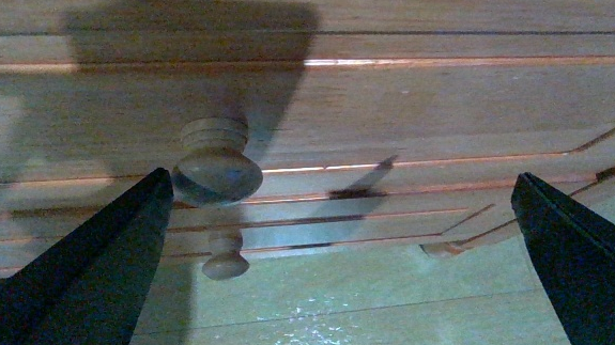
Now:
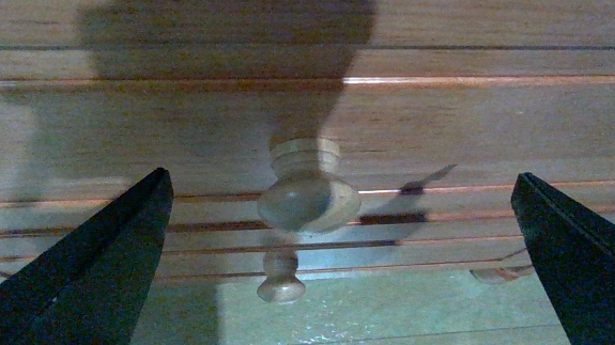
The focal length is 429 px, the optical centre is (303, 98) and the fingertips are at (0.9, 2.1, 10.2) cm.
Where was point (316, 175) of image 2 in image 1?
[216, 152]
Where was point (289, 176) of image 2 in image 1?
[193, 153]
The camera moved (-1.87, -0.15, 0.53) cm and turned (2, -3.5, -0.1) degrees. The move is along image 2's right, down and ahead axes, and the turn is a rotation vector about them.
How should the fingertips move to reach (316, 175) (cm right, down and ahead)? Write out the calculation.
Same point in image 1: (216, 152)
Lens distortion: small
Without the rotation = (216, 152) rotated by (-2, 3.5, 0.1) degrees = (243, 167)
Shift in x = 243 − 316 = -73 px
Pixels from centre = 243 − 303 = -60 px
Depth = (focal length × move right − pixels from centre × move ahead) / shift = (429 × (-1.87) − (-60) × 0.53) / (-73) = (-802.23 − (-31.8)) / (-73) = -770.43 / (-73) = 10.6 cm
Right of the camera = (x − centre x) × depth / focal length = (316 − 303) × 10.6 / 429 = 0.3 cm
Down from the camera = (y − centre y) × depth / focal length = (175 − 98) × 10.6 / 429 = 1.9 cm
From the fingertips = (right, down, depth) − fingertips = (0.3, 1.9, 10.6) − (0.9, 2.1, 10.2) = (-0.6, -0.2, 0.4) cm
Between the fingers? yes
